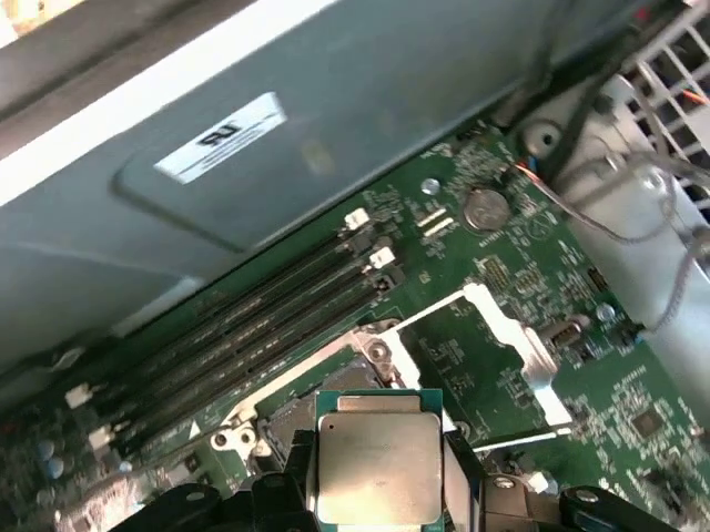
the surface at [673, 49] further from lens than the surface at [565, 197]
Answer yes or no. no
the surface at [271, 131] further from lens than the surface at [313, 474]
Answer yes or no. no
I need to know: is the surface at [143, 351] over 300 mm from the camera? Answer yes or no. no
